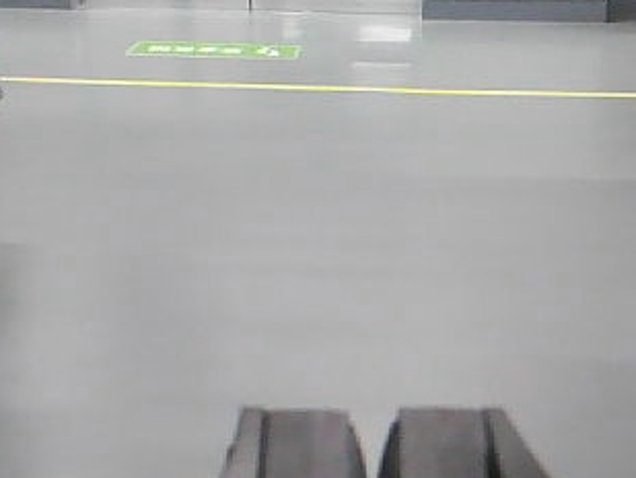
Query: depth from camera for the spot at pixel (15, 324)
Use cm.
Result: 215.6 centimeters
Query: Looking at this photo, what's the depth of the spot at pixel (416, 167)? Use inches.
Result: 120.7 inches
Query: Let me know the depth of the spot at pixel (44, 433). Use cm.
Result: 179.4 centimeters
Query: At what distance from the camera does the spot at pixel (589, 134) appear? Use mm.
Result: 3358 millimeters
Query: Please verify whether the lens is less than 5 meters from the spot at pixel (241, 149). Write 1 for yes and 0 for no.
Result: 1
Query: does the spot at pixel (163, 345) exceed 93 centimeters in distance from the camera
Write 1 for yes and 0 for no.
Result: 1
